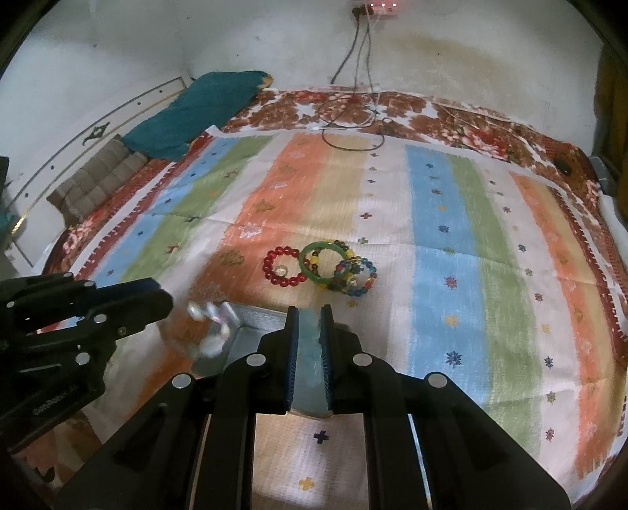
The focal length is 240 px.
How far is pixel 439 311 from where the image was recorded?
0.938 feet

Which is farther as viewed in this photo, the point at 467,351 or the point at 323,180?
the point at 323,180

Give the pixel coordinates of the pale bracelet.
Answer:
[212, 328]

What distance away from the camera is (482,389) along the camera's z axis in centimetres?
20.6

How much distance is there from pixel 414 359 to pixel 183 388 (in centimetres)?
25.9

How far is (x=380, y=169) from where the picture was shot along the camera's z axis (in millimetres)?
508

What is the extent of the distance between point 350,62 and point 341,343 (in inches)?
41.10

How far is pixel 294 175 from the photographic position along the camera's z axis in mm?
508

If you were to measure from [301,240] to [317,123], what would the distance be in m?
0.51

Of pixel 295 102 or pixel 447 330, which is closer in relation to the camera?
pixel 447 330

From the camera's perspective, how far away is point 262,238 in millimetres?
393

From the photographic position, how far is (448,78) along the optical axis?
639 mm

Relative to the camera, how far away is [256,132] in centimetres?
70.4

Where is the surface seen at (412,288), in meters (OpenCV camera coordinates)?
(0.137, 0.043, 0.312)

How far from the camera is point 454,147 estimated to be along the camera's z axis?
0.59 m

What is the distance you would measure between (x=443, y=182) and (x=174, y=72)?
1.30 metres

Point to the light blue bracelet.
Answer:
(310,353)

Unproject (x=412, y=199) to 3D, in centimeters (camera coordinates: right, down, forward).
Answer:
(19.4, -11.2, 43.5)

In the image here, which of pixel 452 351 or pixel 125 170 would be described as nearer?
pixel 452 351
